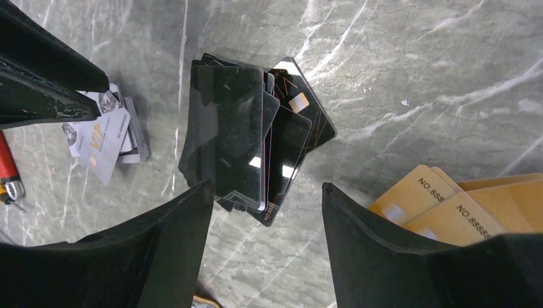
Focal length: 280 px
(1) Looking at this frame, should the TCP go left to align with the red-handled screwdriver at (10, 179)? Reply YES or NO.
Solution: YES
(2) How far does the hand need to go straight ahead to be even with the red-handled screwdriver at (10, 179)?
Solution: ~139 millimeters
